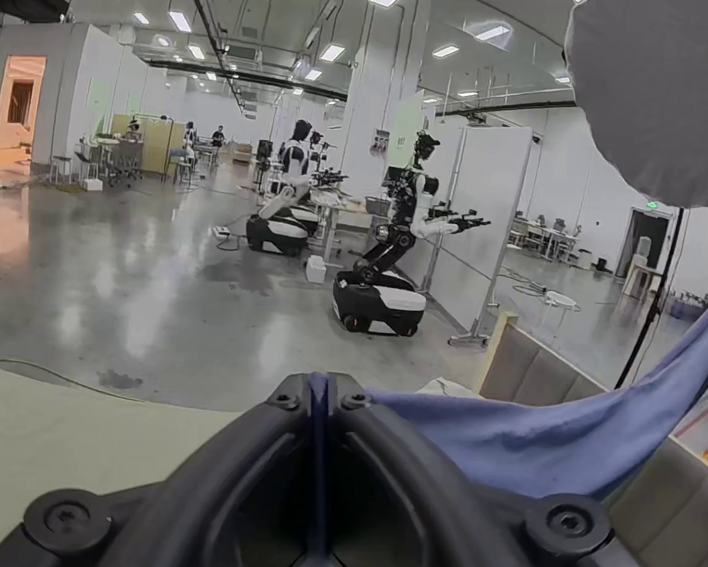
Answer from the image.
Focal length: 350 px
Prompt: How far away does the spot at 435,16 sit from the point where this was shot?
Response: About 5.47 metres from the camera.

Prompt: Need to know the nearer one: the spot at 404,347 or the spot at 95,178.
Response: It looks like the spot at 404,347 is nearer.

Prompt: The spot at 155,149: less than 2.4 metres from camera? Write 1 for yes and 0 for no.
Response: 0

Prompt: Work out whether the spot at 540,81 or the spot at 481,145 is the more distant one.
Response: the spot at 540,81

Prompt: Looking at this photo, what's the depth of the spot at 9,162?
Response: Close to 4.11 metres.

